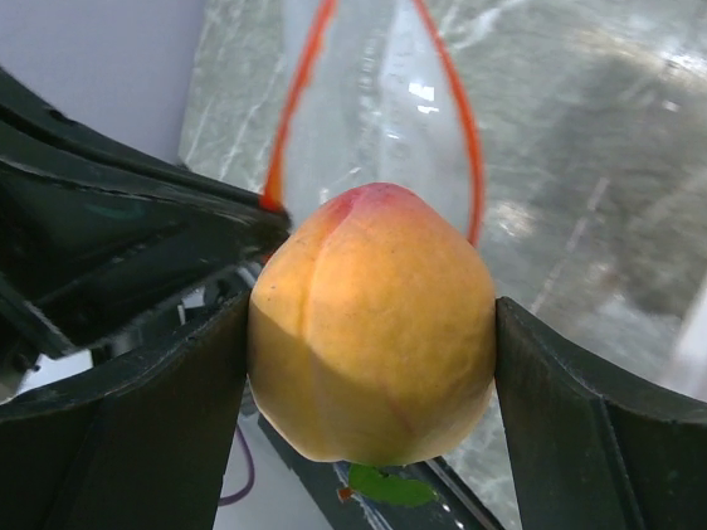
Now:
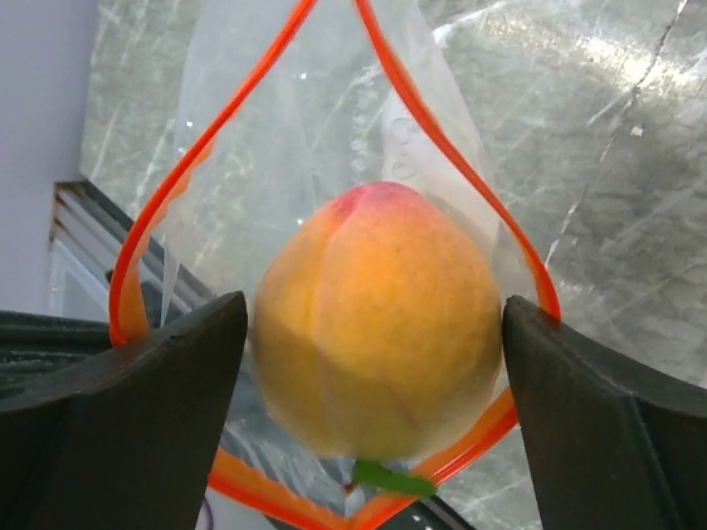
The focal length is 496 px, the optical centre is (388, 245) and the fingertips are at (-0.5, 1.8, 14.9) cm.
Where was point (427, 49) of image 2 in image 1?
[474, 33]
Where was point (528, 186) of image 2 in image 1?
[561, 164]
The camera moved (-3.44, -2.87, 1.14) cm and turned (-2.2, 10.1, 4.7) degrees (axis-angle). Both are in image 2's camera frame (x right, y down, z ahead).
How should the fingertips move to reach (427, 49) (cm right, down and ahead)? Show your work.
In image 1: (474, 33)
Lens distortion: small
Without the rotation = (474, 33) rotated by (2.2, -10.1, -4.7) degrees = (368, 10)
Parallax in x = 368 - 427 = -59 px
Pixels from centre = 368 - 388 = -20 px
Depth = (focal length * move right - pixels from centre * move ahead) / parallax = (496 * (-3.44) - (-20) * 1.14) / (-59) = (-1706.24 - (-22.8)) / (-59) = -1683.44 / (-59) = 28.5 cm
Right of the camera = (x - centre x) * depth / focal length = (427 - 388) * 28.5 / 496 = 2.2 cm
Down from the camera = (y - centre y) * depth / focal length = (49 - 245) * 28.5 / 496 = -11.3 cm
Offset = (right, down, depth) - fingertips = (2.2, -11.3, 28.5) - (-0.5, 1.8, 14.9) = (2.7, -13.1, 13.6) cm
Would the fingertips close on that exact spot? no
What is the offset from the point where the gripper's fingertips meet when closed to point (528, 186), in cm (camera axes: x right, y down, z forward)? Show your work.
In image 1: (561, 164)
Lens distortion: small
Without the rotation = (561, 164) rotated by (2.2, -10.1, -4.7) degrees = (461, 138)
Parallax in x = 461 - 528 = -67 px
Pixels from centre = 461 - 388 = 73 px
Depth = (focal length * move right - pixels from centre * move ahead) / parallax = (496 * (-3.44) - 73 * 1.14) / (-67) = (-1706.24 - 83.22) / (-67) = -1789.46 / (-67) = 26.7 cm
Right of the camera = (x - centre x) * depth / focal length = (528 - 388) * 26.7 / 496 = 7.5 cm
Down from the camera = (y - centre y) * depth / focal length = (186 - 245) * 26.7 / 496 = -3.2 cm
Offset = (right, down, depth) - fingertips = (7.5, -3.2, 26.7) - (-0.5, 1.8, 14.9) = (8.0, -5.0, 11.8) cm
Would the fingertips close on that exact spot? no
